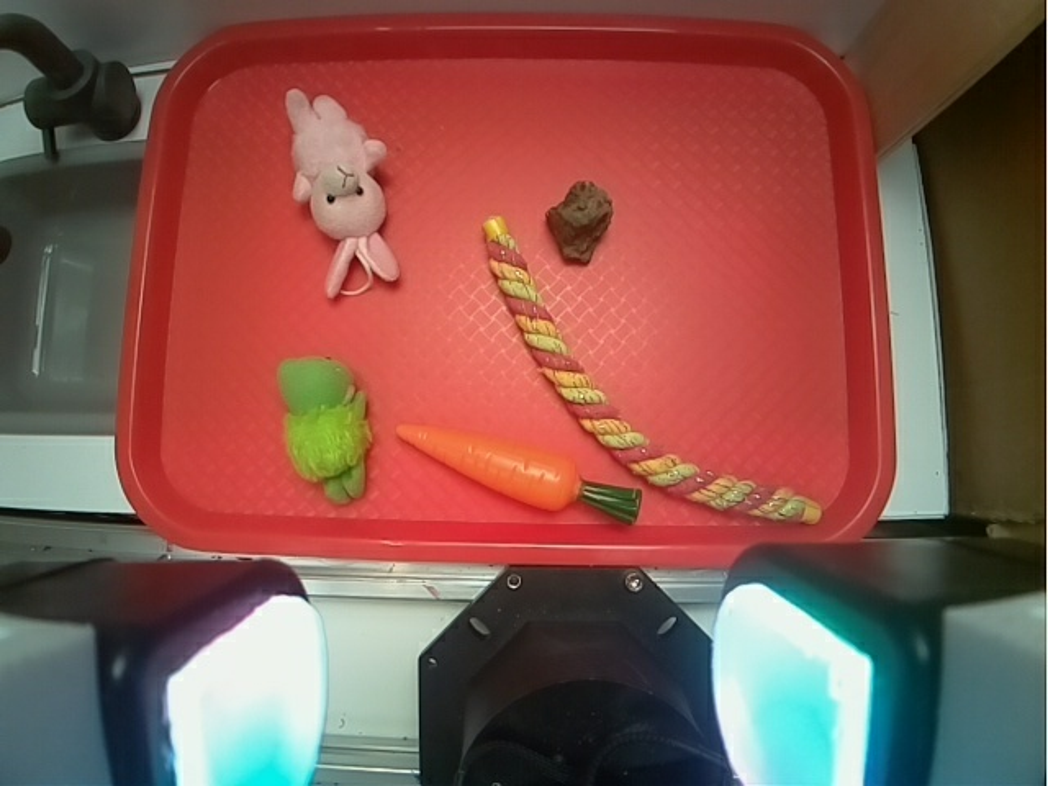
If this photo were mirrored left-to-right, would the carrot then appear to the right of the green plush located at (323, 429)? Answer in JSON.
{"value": "no"}
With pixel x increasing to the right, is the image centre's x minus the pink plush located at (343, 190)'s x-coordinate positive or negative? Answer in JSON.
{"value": "positive"}
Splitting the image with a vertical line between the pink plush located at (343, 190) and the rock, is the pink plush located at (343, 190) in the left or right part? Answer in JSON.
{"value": "left"}
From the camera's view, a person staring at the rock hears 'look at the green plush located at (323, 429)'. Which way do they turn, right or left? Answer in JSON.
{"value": "left"}
